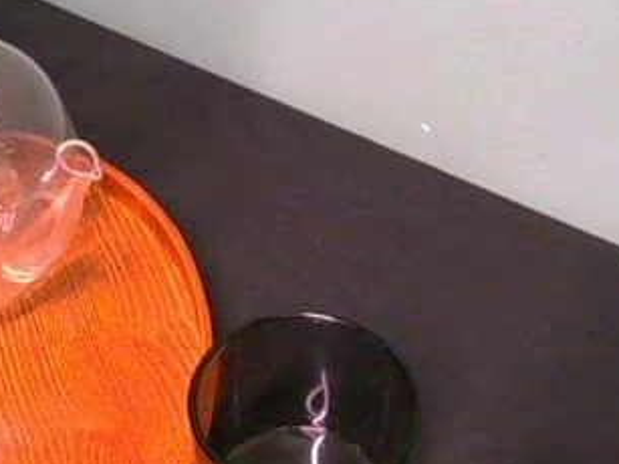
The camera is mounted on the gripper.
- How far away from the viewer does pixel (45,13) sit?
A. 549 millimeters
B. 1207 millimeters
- A
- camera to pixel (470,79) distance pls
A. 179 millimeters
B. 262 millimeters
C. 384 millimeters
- C
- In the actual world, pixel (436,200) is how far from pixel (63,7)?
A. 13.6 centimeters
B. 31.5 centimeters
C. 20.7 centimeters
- B
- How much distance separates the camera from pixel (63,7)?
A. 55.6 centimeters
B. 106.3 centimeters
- A
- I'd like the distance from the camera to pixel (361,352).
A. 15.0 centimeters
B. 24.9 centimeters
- B
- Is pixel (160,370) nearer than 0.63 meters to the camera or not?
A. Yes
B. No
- A
